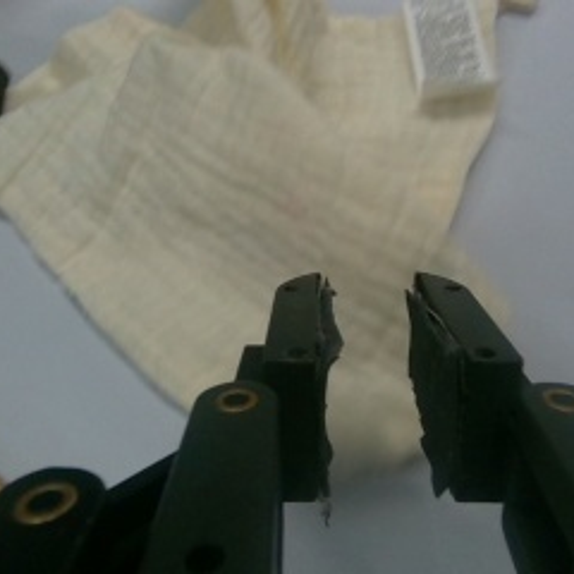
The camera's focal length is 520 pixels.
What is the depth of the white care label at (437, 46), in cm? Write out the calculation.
Actual size ≈ 3.1 cm
Edge pixels: (409, 51), (480, 41)
Size in pixels = sqrt((480 - 409)^2 + (51 - 41)^2) = 72 px
Depth = focal length * actual size / size in pixels = 520 * 3.1 / 72 = 22.4 cm
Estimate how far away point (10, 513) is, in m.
0.054
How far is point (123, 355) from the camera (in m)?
0.179
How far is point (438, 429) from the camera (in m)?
0.083
